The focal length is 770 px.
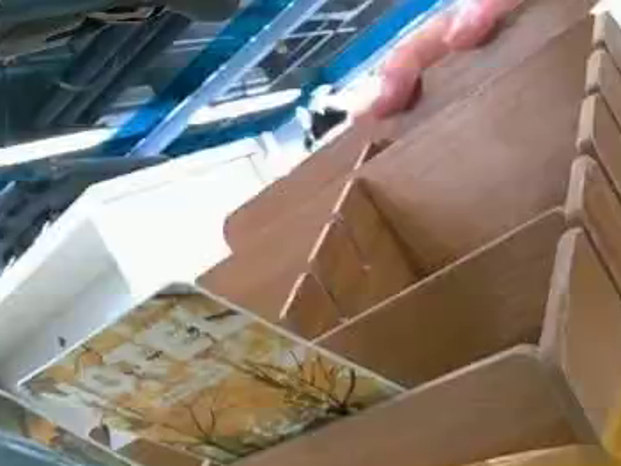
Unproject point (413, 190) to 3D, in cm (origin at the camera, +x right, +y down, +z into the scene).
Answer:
(3.6, -1.5, 26.7)

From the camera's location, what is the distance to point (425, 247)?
10.67 inches

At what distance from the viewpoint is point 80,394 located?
0.495 ft

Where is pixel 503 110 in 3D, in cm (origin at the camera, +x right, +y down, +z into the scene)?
(6.1, -3.8, 23.9)

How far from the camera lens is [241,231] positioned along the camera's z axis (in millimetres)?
310

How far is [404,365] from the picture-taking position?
0.184 metres

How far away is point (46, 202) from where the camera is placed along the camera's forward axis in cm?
75.9

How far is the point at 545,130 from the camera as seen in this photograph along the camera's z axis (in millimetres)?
234

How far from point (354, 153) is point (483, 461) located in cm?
16.7

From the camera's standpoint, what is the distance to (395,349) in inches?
7.24

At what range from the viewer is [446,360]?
7.03 inches

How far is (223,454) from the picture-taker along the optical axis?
173mm

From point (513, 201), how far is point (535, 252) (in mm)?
87

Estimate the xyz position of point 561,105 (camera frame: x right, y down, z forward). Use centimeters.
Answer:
(7.6, -3.8, 22.8)
